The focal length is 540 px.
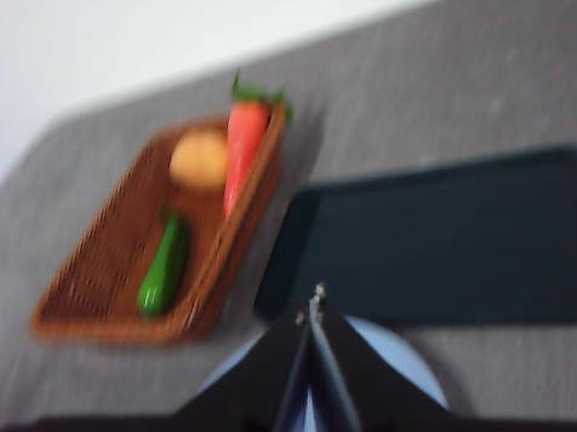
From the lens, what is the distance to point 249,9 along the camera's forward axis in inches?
30.80

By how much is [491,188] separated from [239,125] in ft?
0.814

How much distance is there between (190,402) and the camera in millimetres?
84

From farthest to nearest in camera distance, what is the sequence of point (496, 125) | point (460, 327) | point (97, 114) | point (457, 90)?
point (97, 114), point (457, 90), point (496, 125), point (460, 327)

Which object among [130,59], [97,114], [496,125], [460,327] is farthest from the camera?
[97,114]

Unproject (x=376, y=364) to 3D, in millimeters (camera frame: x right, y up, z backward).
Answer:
(15, -26, -95)

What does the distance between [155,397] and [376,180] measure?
26.5 cm

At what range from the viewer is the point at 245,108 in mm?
548

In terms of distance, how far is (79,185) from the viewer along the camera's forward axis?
791 mm

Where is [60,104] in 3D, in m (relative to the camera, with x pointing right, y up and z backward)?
(-0.417, 0.204, -1.017)

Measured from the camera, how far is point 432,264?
407 mm

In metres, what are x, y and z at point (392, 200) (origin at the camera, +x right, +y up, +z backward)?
(0.091, 0.014, -0.473)

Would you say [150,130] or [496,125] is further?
[150,130]

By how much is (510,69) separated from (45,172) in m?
0.707

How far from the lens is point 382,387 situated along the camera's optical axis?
8.8 cm

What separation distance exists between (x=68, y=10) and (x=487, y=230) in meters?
0.740

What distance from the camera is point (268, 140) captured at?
52.1 cm

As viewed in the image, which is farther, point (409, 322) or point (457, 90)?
point (457, 90)

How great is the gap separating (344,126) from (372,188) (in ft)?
0.393

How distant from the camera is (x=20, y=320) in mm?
625

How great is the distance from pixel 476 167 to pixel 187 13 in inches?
21.22

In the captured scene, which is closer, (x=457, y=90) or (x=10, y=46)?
(x=457, y=90)

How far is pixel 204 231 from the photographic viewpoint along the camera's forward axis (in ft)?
1.831
